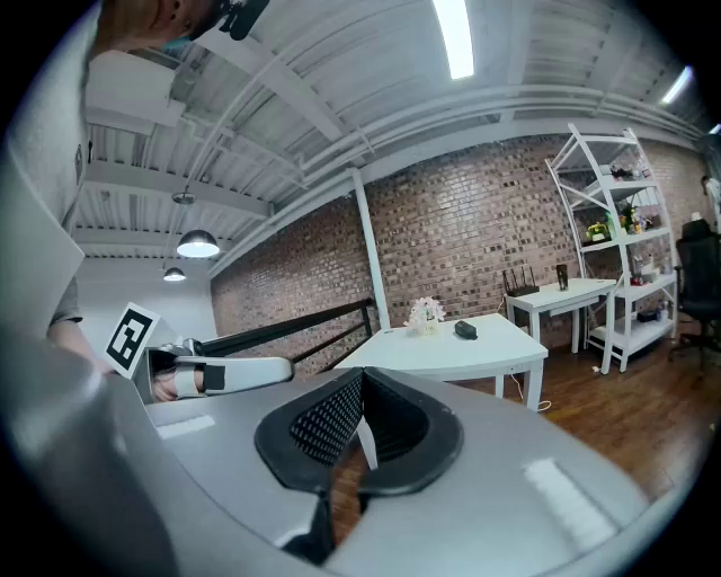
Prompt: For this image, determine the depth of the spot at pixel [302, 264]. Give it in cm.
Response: ~238cm.

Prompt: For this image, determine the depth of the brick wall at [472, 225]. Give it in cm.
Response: ~142cm.

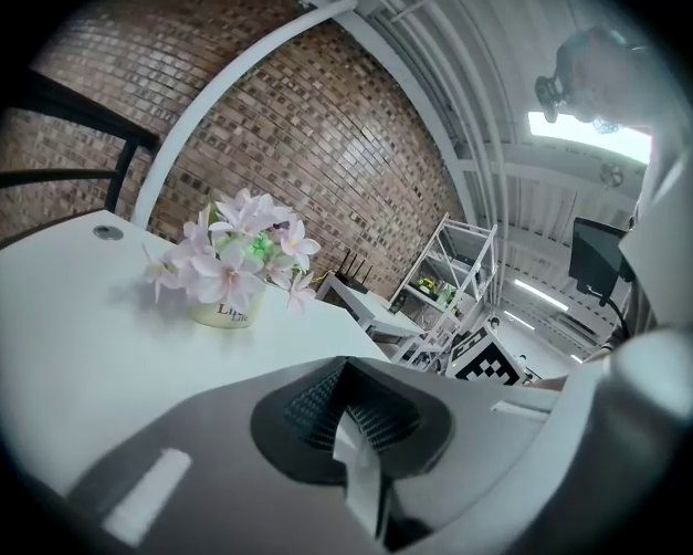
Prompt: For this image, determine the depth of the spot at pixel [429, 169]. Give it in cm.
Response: ~133cm.

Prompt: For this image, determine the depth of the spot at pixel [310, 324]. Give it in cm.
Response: ~38cm.

